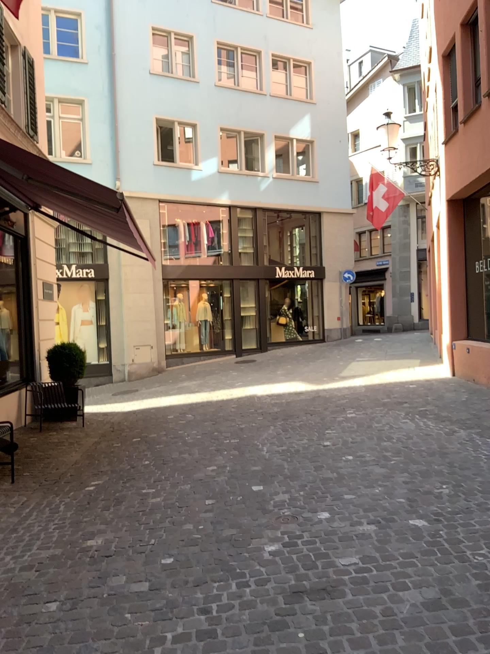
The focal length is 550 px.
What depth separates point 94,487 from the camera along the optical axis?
4.73 metres

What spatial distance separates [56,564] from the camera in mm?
3217

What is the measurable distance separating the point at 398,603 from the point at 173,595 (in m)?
1.08

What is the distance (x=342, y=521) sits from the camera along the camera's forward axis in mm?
3455

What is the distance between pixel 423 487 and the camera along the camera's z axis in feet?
12.9

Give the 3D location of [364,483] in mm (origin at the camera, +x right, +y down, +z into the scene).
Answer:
(907, 1202, 4164)

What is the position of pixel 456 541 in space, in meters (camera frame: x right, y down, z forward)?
(1.17, 1.21, 3.04)

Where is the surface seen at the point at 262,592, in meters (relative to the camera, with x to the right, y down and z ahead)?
(0.08, 1.29, 2.64)

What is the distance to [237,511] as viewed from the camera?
383 centimetres

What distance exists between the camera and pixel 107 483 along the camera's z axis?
4.85 meters

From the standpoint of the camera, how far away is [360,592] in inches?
101

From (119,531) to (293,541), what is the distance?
4.01 ft

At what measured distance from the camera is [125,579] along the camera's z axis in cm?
292

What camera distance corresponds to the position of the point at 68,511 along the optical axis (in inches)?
165
